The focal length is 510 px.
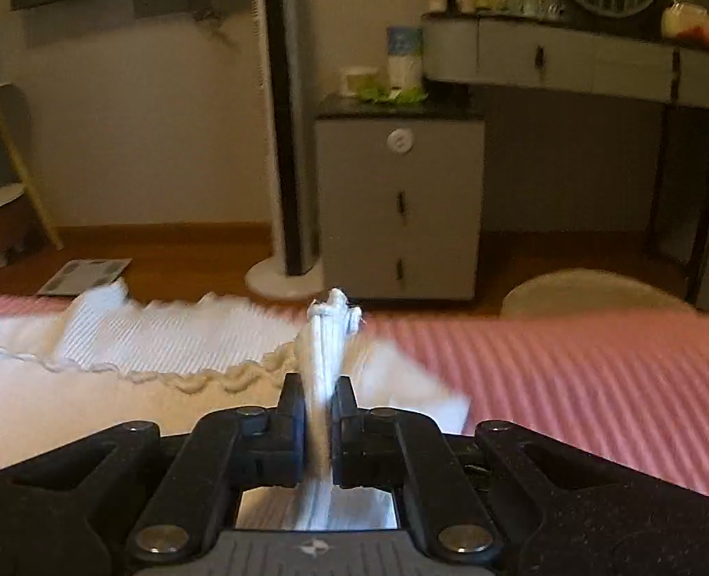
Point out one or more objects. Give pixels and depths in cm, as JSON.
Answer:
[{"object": "pink ribbed bedspread", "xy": [617, 408], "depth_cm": 28.8}]

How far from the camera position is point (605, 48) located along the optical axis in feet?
3.304

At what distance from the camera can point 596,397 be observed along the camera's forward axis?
299mm

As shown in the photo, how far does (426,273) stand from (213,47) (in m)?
0.997

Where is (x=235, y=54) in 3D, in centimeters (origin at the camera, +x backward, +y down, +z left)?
(-151.9, -75.1, 37.5)

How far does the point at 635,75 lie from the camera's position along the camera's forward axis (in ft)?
3.366

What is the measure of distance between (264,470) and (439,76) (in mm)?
1220

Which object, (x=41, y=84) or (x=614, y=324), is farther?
(x=41, y=84)

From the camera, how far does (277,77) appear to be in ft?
4.176

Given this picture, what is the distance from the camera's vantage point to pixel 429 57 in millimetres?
1253

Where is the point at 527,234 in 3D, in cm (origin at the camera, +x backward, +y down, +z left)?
(-170.1, -17.9, -59.5)

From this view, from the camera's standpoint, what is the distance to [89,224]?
1827 millimetres

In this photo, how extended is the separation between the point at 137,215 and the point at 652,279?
1812 millimetres

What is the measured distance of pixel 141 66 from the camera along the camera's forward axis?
1541mm

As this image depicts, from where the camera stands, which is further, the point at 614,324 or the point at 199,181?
the point at 199,181

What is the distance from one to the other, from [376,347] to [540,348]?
11.5 centimetres

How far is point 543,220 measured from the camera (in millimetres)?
1636

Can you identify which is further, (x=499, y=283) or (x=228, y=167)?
(x=228, y=167)
